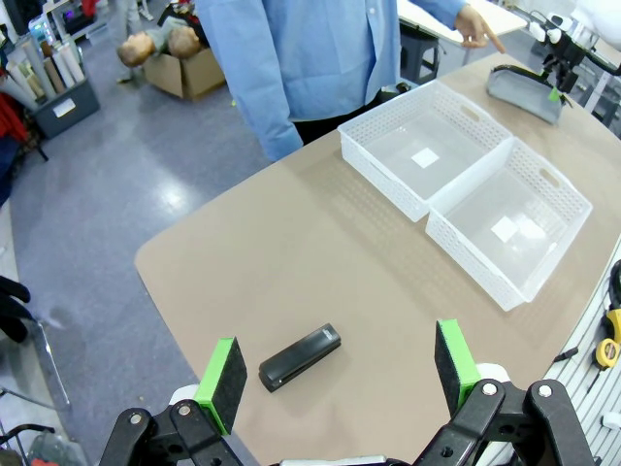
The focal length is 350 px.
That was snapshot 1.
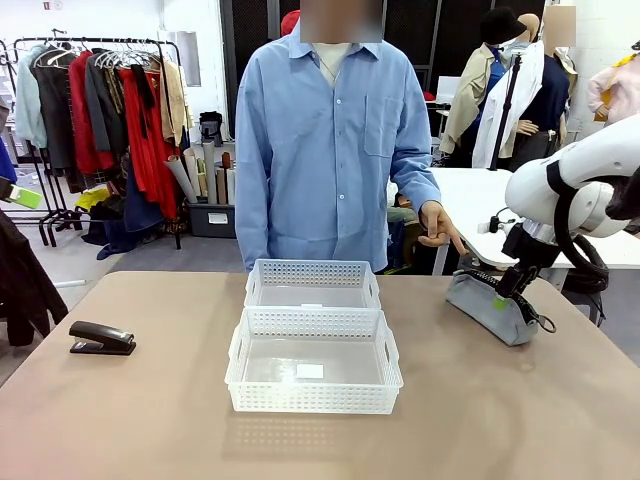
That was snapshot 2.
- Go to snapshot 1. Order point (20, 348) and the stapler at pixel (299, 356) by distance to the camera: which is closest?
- the stapler at pixel (299, 356)
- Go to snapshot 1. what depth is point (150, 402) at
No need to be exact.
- 122 centimeters
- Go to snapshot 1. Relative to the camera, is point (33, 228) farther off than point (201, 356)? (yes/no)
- yes
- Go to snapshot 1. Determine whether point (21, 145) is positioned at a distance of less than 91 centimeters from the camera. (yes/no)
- no
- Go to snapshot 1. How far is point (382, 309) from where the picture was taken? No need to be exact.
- 51 centimeters
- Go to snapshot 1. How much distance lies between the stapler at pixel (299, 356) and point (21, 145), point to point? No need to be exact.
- 269 centimeters
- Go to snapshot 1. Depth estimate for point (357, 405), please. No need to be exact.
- 44 centimeters
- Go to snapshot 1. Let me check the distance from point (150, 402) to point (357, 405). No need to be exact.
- 115 centimeters
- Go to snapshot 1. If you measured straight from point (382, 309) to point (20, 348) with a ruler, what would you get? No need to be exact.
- 181 centimeters
